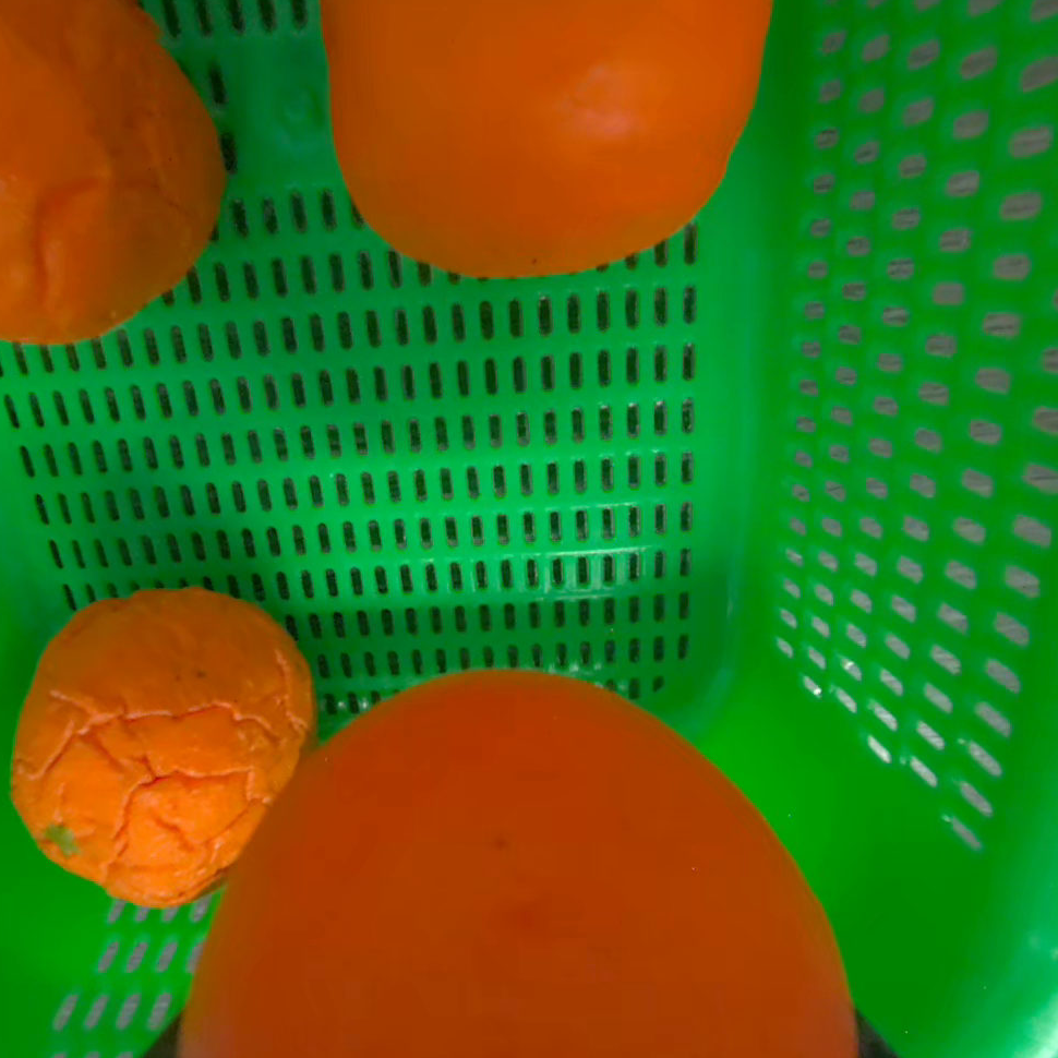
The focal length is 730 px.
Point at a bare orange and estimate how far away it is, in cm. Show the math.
Pixel: (536, 98)
Edge pixels: (333, 123), (745, 123)
Size in pixels = 745 - 333 = 412 px
Actual size ~ 5.8 cm
Distance from the camera = focal length * actual size / size in pixels = 730 * 5.8 / 412 = 10.3 cm
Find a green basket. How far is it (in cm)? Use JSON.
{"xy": [856, 476], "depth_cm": 14.0}
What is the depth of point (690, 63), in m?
0.094
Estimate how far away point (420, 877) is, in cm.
6.2
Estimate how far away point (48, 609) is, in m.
0.197
